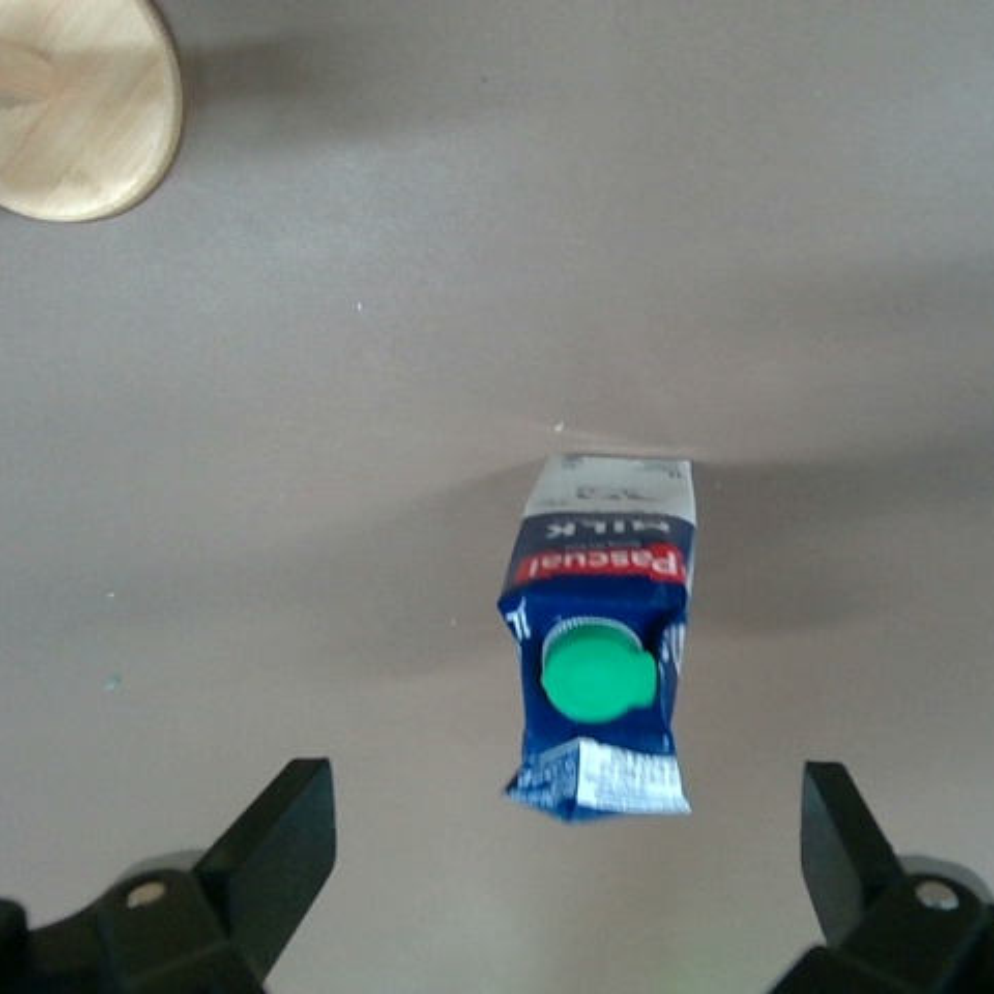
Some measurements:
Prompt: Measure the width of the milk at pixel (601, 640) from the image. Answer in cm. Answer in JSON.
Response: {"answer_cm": 5.6}

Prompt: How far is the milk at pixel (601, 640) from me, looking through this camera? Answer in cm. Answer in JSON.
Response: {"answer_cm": 25.1}

